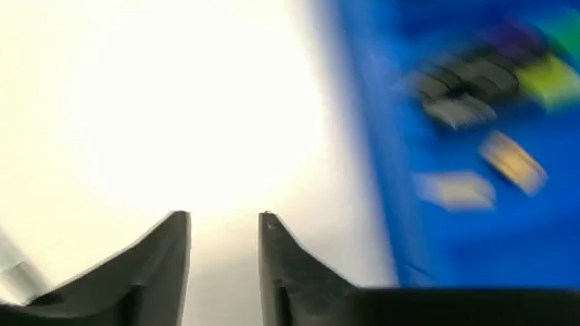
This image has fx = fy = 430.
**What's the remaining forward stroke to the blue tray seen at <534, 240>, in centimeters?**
I'd say 8.3 centimeters.

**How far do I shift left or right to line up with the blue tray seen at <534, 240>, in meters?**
Looks like 0.229 meters to the right.

